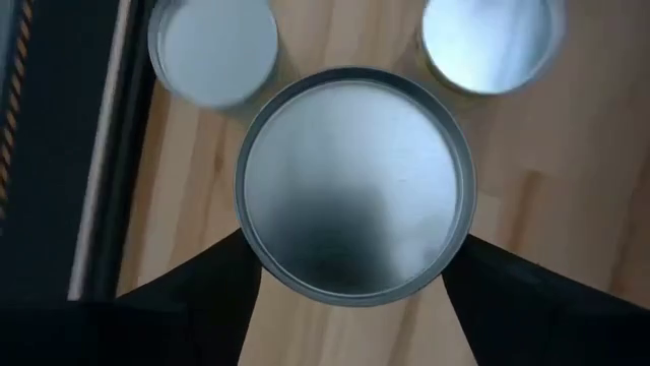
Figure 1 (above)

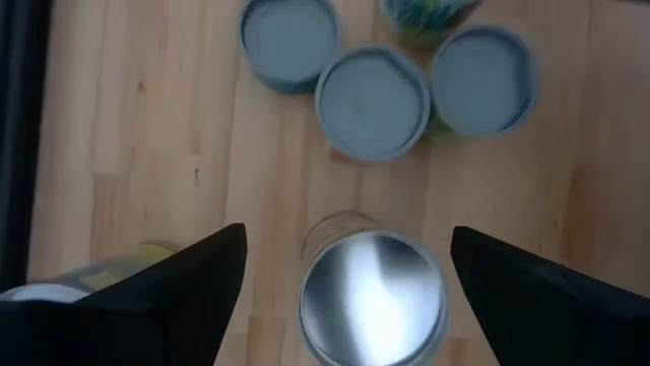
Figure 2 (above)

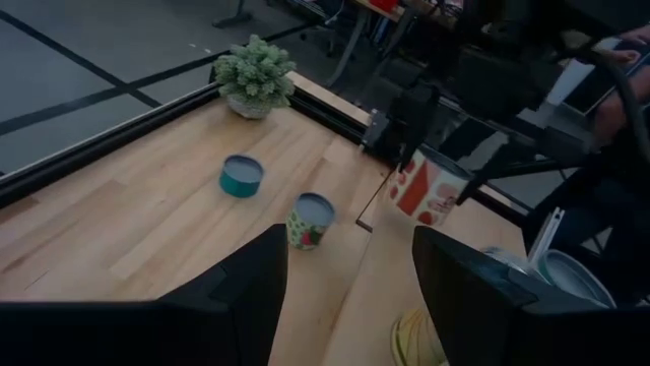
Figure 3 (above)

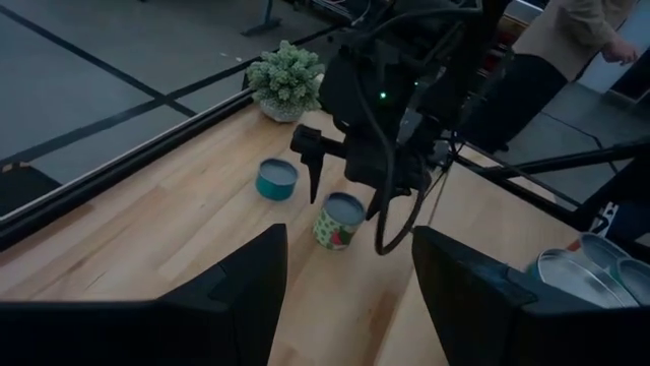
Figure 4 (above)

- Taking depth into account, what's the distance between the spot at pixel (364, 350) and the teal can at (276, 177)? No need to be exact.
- Around 0.27 m.
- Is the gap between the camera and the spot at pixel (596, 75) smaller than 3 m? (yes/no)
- No.
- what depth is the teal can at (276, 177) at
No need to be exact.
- Around 0.51 m.
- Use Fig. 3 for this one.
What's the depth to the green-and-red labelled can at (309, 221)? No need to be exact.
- Around 0.45 m.
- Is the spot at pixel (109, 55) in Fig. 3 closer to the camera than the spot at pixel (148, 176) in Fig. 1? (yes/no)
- No.
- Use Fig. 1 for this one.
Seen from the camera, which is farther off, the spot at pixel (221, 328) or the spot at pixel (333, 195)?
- The spot at pixel (333, 195).
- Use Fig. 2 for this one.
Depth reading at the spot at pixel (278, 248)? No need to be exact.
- Around 0.23 m.
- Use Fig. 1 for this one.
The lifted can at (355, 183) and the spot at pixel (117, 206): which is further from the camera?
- The spot at pixel (117, 206).
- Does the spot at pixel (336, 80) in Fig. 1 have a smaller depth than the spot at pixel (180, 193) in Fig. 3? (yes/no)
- Yes.
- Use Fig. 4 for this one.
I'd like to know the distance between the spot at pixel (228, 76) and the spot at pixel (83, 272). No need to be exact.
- Around 2.54 m.
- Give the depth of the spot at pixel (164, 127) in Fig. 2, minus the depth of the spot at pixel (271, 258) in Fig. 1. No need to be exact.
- 0.13 m.
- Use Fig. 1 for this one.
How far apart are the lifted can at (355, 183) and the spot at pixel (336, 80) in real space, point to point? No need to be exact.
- Around 0.03 m.
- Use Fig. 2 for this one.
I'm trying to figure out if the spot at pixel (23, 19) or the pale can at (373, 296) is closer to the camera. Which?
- The pale can at (373, 296).
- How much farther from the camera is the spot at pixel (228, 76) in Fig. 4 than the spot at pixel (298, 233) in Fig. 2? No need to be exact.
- 2.41 m.
